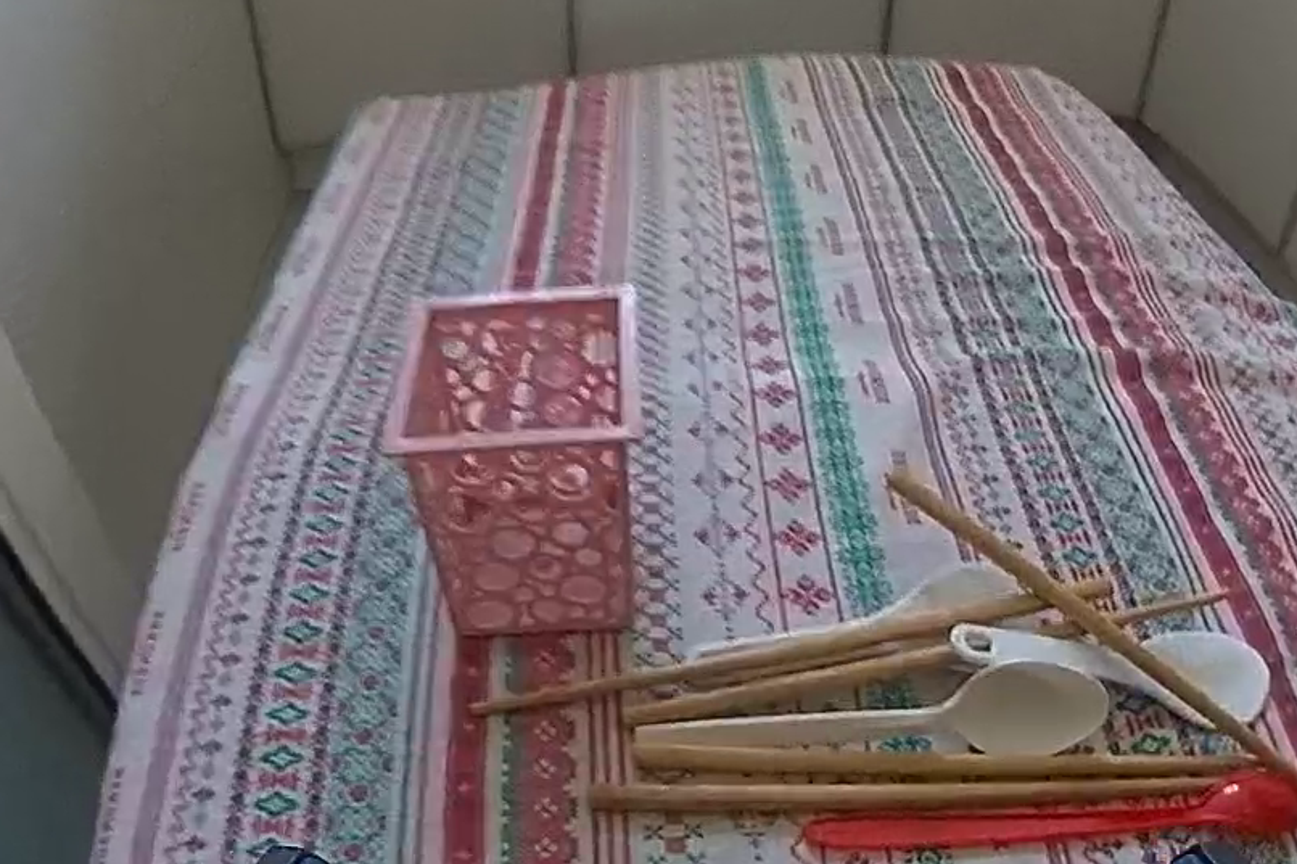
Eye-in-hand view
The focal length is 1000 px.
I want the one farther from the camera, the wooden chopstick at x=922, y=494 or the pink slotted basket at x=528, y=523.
The wooden chopstick
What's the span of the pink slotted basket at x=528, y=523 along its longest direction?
About 12.1cm
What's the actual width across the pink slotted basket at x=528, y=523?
About 6.9cm
